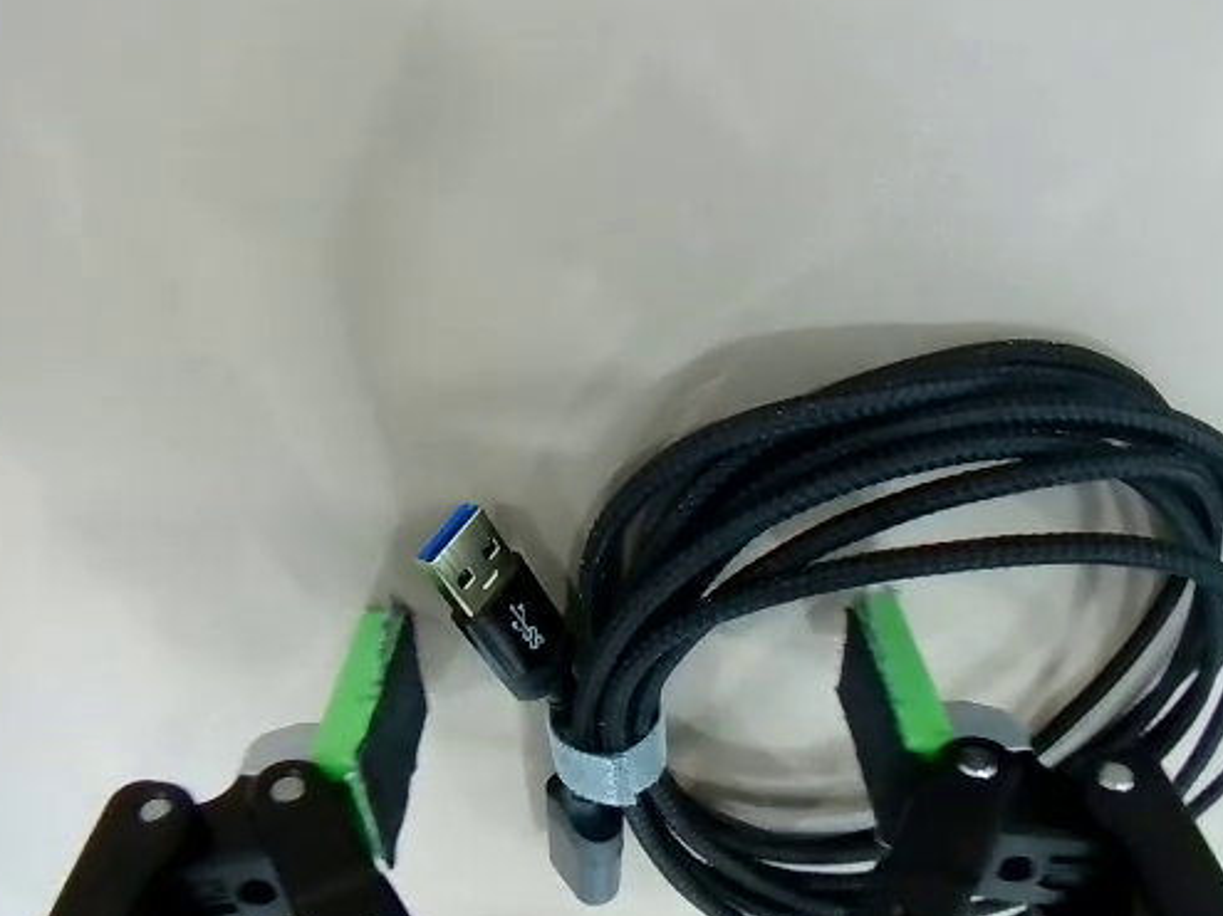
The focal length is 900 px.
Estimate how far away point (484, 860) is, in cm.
17.8
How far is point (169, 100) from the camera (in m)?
0.10
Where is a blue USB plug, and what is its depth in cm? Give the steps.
Position in the image: (491, 595)
Endpoints: (463, 629), (536, 579)
Span in pixels = sqrt((536 - 463)^2 + (629 - 579)^2) = 88 px
True span: about 1.3 cm
Distance from the camera = focal length * true span / span in pixels = 900 * 1.3 / 88 = 13.3 cm
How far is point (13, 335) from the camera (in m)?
0.11
